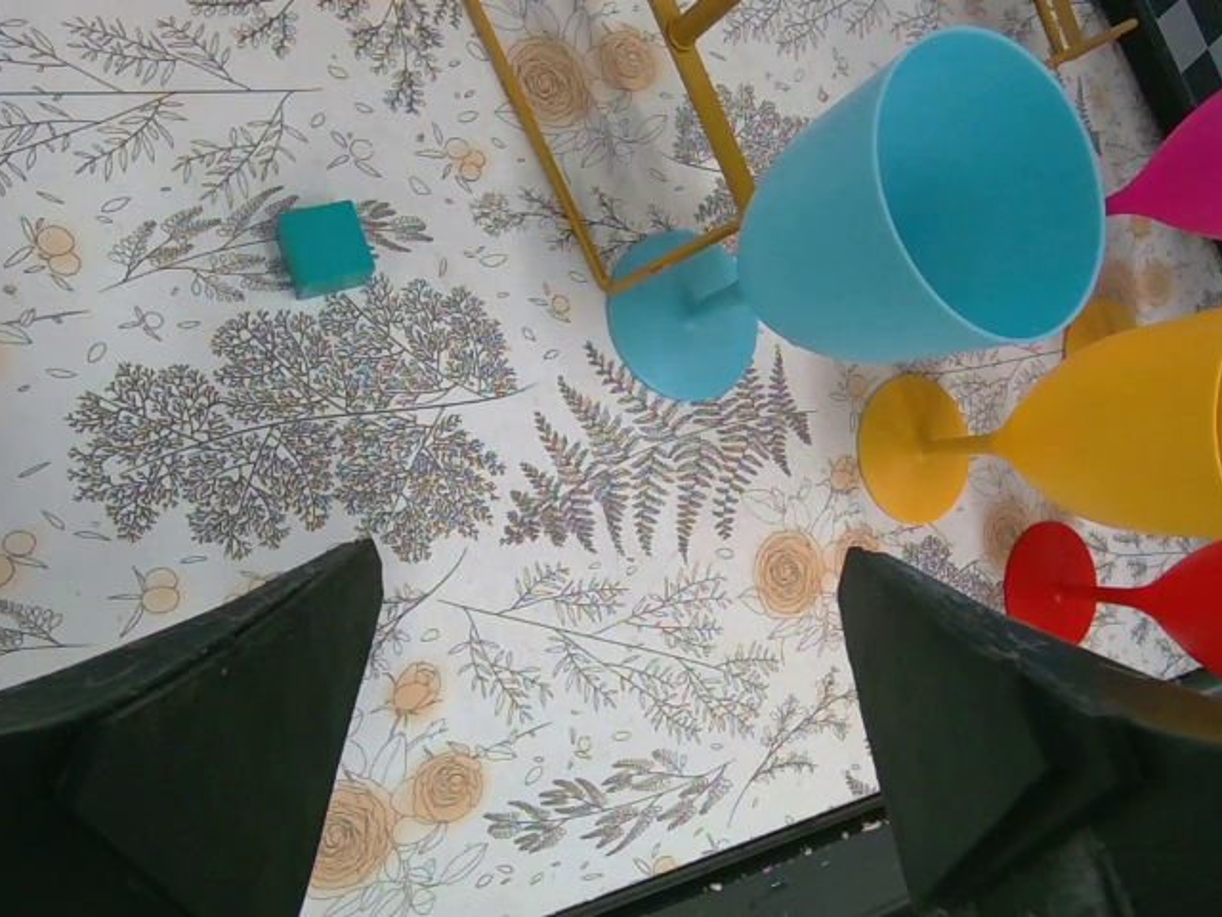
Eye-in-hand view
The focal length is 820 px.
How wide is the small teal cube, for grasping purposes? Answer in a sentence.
The physical width of the small teal cube comes out to 3cm.
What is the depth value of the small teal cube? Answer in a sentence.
The distance between the lens and the small teal cube is 27cm.
